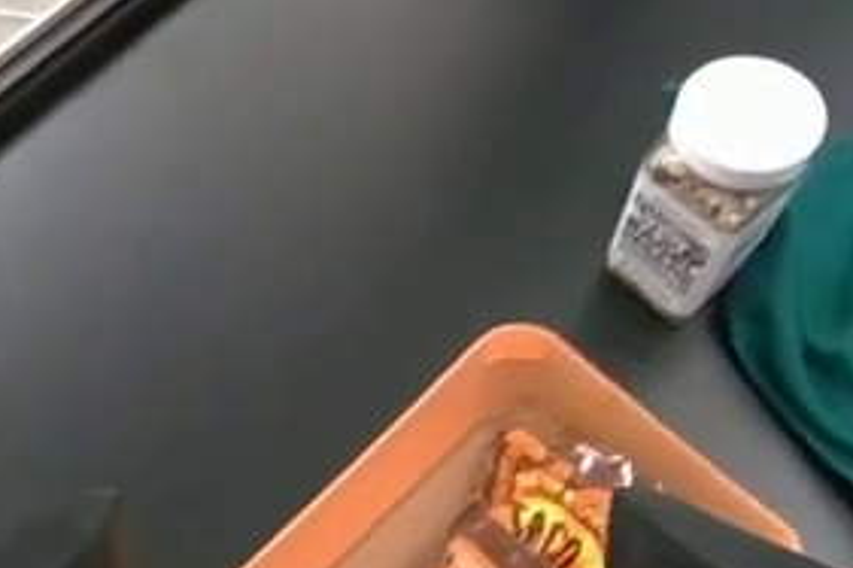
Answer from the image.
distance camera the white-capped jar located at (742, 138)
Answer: 12.4 in
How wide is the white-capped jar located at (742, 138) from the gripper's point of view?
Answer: 1.9 in
